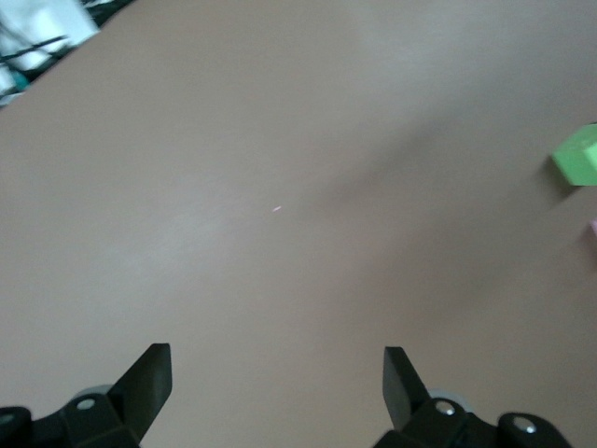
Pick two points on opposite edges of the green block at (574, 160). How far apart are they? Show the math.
Physical size ≈ 7.2 cm
Endpoints: (574, 133), (574, 185)
Apparent size = 185 - 133 = 52 px
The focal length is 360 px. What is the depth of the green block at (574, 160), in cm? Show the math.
Depth = focal length × physical size / apparent size = 360 × 7.2 / 52 = 49.8 cm
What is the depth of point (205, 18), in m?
0.481
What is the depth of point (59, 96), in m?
0.488
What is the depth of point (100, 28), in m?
0.478
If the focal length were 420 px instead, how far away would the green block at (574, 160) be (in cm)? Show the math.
Depth = focal length × physical size / apparent size = 420 × 7.2 / 52 = 58.2 cm
